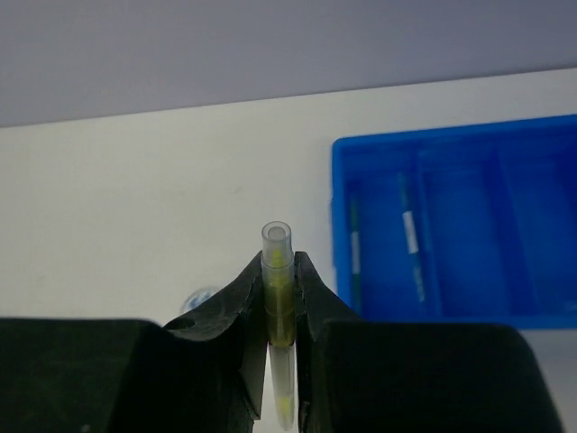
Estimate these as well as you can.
Q1. Measure how much further back pixel (391, 90) is relative to pixel (506, 254).
A1. 129 millimeters

Q2. depth of pixel (143, 296)
A2. 442 millimeters

Q3. What is the distance between the camera and pixel (268, 58)?
A3. 466 millimeters

Q4. Which is the more faraway one, pixel (168, 87) or pixel (545, 206)?
A4. pixel (168, 87)

Q5. Give an estimate of the distance between pixel (506, 254) and pixel (327, 292).
A5. 340 millimeters

Q6. Find the depth of pixel (327, 292).
A6. 99 millimeters

Q7. Calculate the distance from pixel (143, 296) to pixel (545, 206).
A7. 488 millimeters

